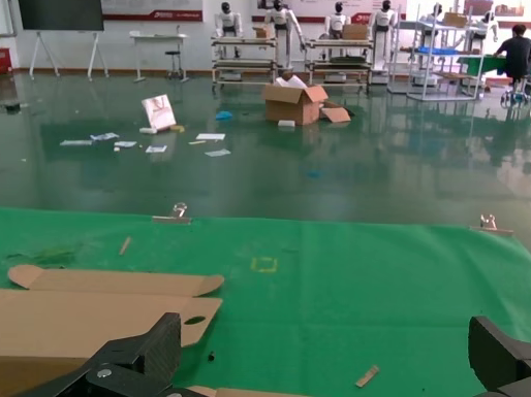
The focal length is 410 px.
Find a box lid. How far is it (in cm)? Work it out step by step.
Position in the image: (31, 277)
Opposite edges: (8, 276), (218, 288)
Size in the image = √((218 - 8)² + (288 - 276)²) = 210 px
Physical size ≈ 29.8 cm
Depth = focal length · physical size / size in the image = 410 · 29.8 / 210 = 58.2 cm
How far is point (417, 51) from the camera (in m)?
6.37
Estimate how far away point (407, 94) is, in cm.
642.9
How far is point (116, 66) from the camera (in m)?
6.65
